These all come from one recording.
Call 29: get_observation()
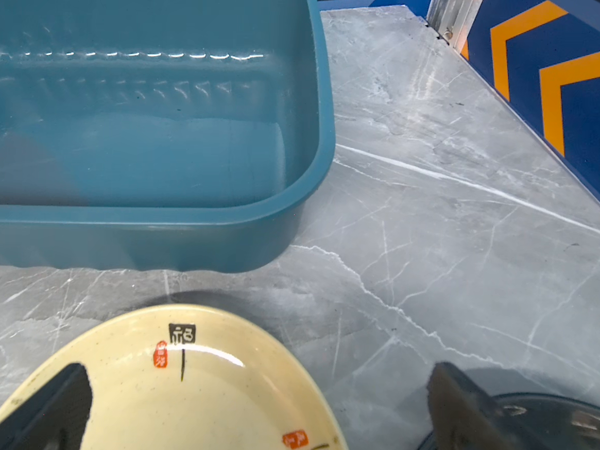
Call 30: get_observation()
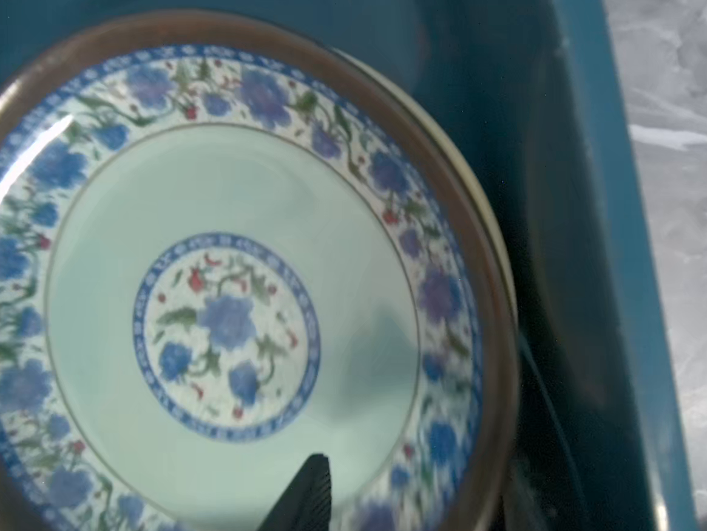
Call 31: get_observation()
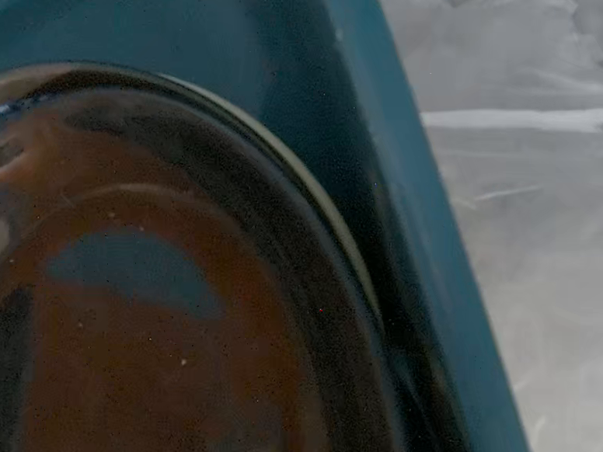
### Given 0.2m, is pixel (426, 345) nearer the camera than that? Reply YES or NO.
YES.

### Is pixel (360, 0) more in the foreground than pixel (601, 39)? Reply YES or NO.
YES.

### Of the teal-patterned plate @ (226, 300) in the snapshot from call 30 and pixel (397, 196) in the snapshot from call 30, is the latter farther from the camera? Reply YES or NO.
NO.

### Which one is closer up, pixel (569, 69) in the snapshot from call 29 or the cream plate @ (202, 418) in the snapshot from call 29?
The cream plate @ (202, 418) in the snapshot from call 29.

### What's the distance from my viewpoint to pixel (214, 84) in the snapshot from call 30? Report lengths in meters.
0.10m.

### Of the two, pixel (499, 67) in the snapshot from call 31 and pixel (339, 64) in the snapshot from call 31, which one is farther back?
Pixel (499, 67) in the snapshot from call 31.

